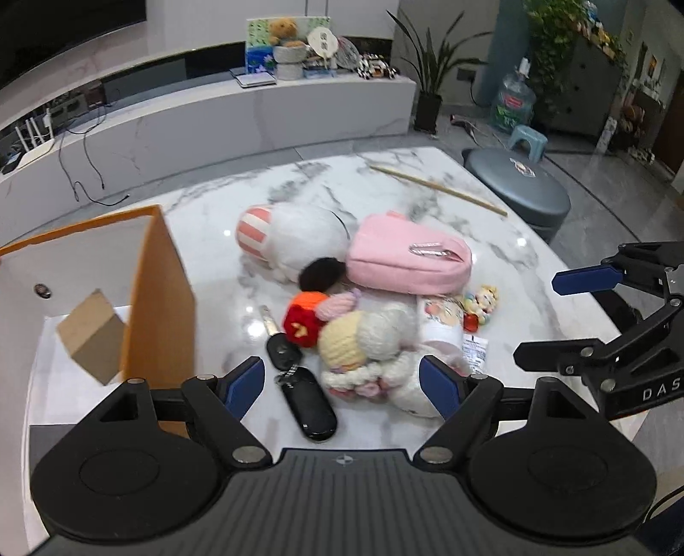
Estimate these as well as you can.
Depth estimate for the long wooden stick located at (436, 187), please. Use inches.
18.2 in
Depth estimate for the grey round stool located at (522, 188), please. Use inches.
20.5 in
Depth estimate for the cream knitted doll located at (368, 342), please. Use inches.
7.8 in
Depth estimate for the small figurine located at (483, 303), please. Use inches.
12.0 in
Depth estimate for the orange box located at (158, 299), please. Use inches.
7.7 in
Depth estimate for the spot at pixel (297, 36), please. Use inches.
43.1 in
